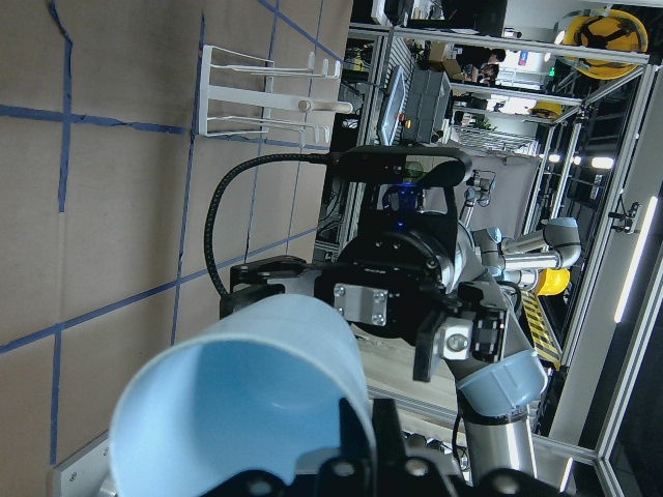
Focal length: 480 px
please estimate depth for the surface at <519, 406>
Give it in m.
0.420
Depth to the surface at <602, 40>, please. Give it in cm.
163.0
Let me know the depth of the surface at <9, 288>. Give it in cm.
48.3
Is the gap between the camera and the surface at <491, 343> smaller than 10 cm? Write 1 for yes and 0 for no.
0
